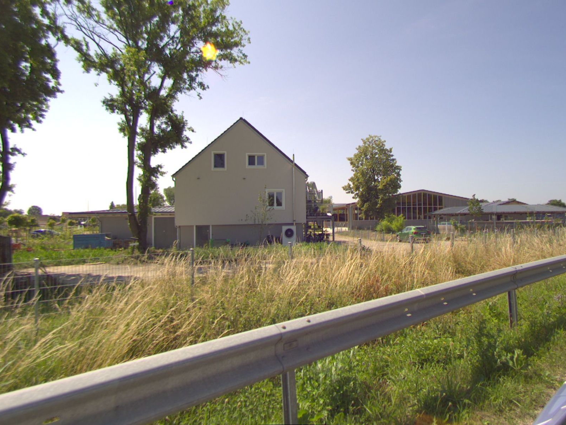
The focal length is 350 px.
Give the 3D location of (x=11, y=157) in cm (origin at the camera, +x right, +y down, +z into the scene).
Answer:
(-1428, -279, 1889)

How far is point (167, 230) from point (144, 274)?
14.3 meters

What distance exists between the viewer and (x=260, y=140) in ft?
96.6

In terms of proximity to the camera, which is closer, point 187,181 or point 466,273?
point 466,273

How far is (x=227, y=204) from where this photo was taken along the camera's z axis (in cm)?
2916

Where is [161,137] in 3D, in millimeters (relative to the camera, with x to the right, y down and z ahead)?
(-7518, -4499, 21969)

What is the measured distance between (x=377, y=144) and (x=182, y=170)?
35.4m

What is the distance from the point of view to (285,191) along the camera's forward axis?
97.0 feet

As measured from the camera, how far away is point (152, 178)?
23.4 metres

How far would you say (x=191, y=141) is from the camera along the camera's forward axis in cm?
2282

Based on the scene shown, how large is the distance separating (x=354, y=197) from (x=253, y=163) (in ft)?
95.9

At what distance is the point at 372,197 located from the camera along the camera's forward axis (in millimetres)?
52930

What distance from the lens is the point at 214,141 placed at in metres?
29.1

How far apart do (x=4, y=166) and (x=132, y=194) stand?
20.5 ft

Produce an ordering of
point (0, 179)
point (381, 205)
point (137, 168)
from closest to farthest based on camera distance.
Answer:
point (0, 179)
point (137, 168)
point (381, 205)

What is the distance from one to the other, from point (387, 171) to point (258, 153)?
32.4 metres

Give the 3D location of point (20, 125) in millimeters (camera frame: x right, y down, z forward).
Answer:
(-14530, -4634, 19891)

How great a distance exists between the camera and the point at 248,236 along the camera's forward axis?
29.6 m

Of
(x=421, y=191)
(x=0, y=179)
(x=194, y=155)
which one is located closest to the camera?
(x=0, y=179)

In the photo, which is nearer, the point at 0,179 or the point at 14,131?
the point at 0,179

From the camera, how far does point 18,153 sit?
1886 cm

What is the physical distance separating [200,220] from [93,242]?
7.80 metres
